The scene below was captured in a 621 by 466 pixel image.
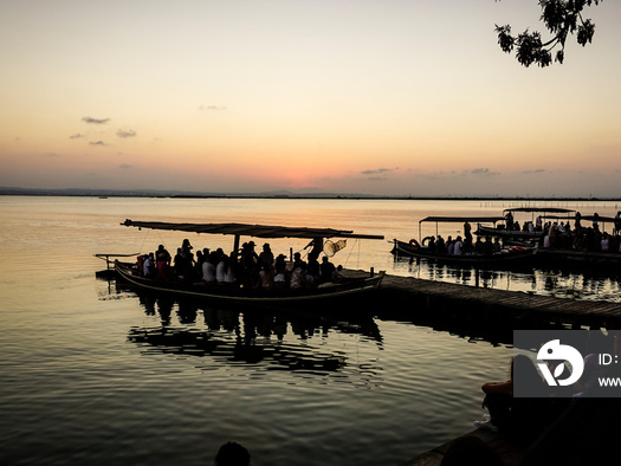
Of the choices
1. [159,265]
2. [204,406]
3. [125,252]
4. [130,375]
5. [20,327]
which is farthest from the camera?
[125,252]

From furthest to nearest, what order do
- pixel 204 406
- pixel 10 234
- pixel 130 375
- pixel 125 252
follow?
pixel 10 234 > pixel 125 252 > pixel 130 375 > pixel 204 406

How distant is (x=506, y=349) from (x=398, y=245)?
30.5 metres

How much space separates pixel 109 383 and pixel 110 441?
3710 mm

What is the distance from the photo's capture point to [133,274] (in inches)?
1123

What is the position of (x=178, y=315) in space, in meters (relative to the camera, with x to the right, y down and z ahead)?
(-6.25, 3.90, 23.65)

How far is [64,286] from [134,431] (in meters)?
22.4

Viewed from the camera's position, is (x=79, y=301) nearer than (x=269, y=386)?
No

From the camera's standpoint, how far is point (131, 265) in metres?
31.2

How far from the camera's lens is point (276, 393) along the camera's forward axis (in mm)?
13458

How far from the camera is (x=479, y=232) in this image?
64181 mm

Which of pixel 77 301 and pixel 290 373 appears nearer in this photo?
pixel 290 373

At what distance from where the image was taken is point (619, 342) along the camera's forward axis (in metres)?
9.75

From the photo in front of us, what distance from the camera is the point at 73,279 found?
33.4m

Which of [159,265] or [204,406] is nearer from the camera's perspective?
[204,406]

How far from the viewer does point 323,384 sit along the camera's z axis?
1417 cm

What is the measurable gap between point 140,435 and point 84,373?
508 centimetres

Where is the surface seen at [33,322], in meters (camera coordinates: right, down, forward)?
(-11.93, 3.86, 21.78)

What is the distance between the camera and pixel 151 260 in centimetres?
2755

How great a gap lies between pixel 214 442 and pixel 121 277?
22931 mm

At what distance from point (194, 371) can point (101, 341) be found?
5608 mm

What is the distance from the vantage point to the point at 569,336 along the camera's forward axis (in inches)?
673

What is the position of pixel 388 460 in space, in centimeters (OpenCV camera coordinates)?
(156, 455, 984)
